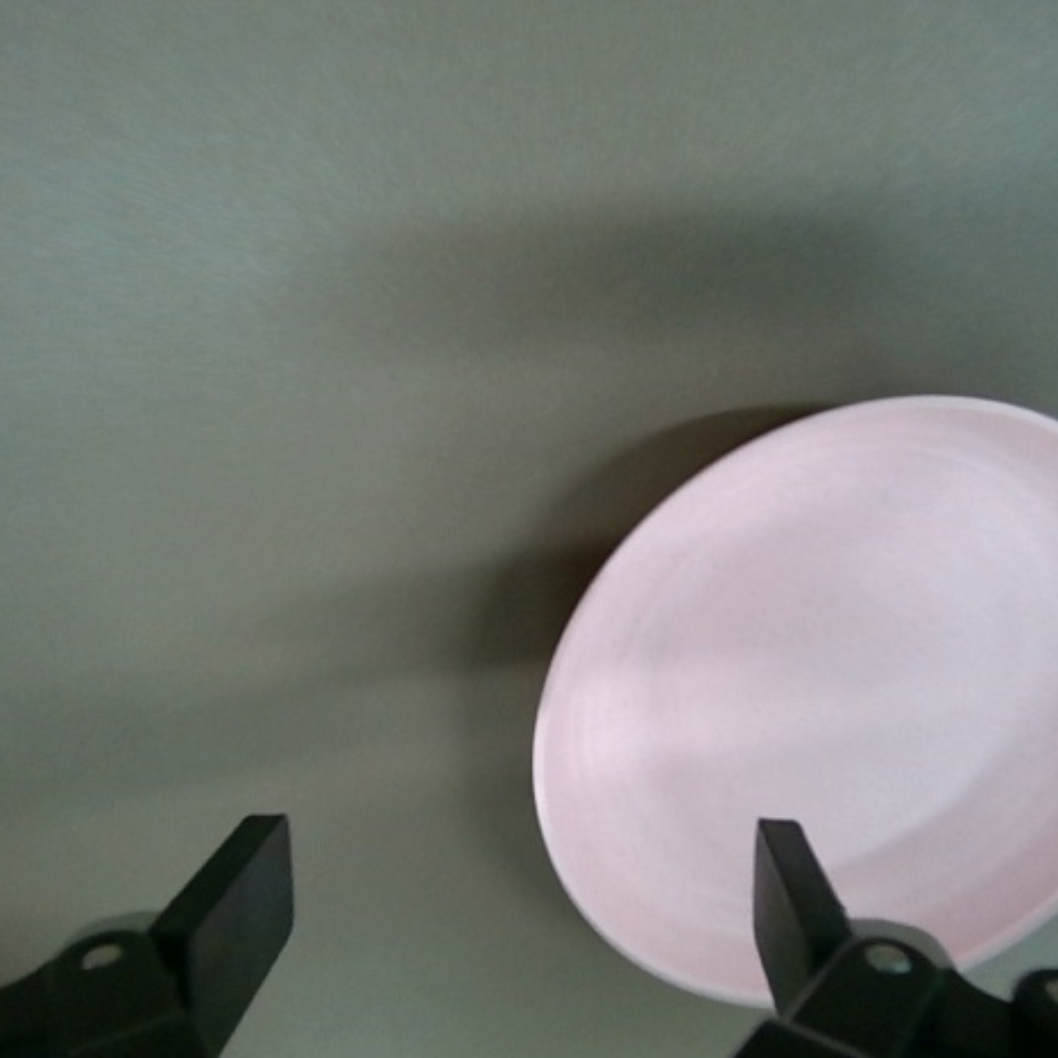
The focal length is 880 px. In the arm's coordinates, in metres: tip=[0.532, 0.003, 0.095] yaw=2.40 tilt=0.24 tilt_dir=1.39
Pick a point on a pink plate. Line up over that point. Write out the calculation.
Pink plate: at (886, 671)
Where the gripper would land: (496, 658)
Error right in the image: about 0.122 m
Error up in the image: about -0.012 m
Image right, in the arm's axes = (cos(yaw), sin(yaw)) = (cos(2.40), sin(2.40)) = (-0.737, 0.675)
Image up, in the arm's axes = (-sin(yaw), cos(yaw)) = (-0.675, -0.737)
Move = error right * image right + error up * image up = 0.122 * (-0.737, 0.675) + (-0.012) * (-0.675, -0.737) = (-0.082, 0.091) m
Target = tip + move = (0.532, 0.003) + (-0.082, 0.091) = (0.450, 0.094) m
Distance to move = sqrt((-0.082)^2 + 0.091^2) = 0.122 m
Lined up before the move (within 0.02 m)? 0.122 >= 0.02, so no
